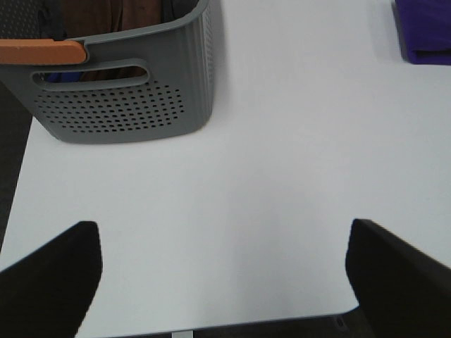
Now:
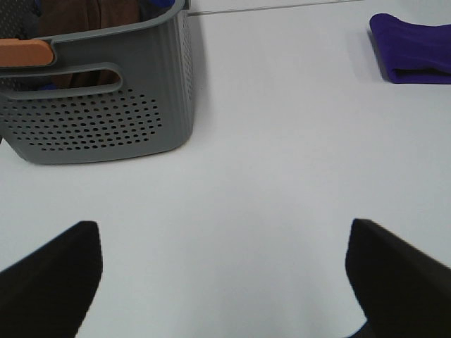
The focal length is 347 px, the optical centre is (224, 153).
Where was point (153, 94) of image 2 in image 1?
[177, 85]
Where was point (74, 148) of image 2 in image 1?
[103, 130]
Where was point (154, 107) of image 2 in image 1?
[178, 95]
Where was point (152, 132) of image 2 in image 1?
[175, 117]
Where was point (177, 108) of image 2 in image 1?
[199, 96]
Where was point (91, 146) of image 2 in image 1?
[119, 129]
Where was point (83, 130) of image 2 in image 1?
[111, 116]
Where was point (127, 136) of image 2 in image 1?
[151, 121]
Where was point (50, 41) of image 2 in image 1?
[83, 42]
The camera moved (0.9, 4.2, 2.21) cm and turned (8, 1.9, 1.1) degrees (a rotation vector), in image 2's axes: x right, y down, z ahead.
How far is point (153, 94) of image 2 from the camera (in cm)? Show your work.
Same point in image 1: (177, 85)
Lens distortion: small
With the camera's turn undone = (177, 85) rotated by (-8, -1.9, -1.1) degrees = (165, 135)
Parallax in y = 135 − 94 = 41 px
Pixels from centre = 135 − 153 = -18 px
Depth = (focal length × move down − pixels from centre × move ahead) / parallax = (347 × 4.2 − (-18) × 2.21) / 41 = (1457.4 − (-39.78)) / 41 = 1497.18 / 41 = 36.5 cm
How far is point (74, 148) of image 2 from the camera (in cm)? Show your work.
Same point in image 1: (103, 130)
Lens distortion: small
With the camera's turn undone = (103, 130) rotated by (-8, -1.9, -1.1) degrees = (90, 181)
Parallax in y = 181 − 148 = 33 px
Pixels from centre = 181 − 153 = 28 px
Depth = (focal length × move down − pixels from centre × move ahead) / parallax = (347 × 4.2 − 28 × 2.21) / 33 = (1457.4 − 61.88) / 33 = 1395.52 / 33 = 42.3 cm
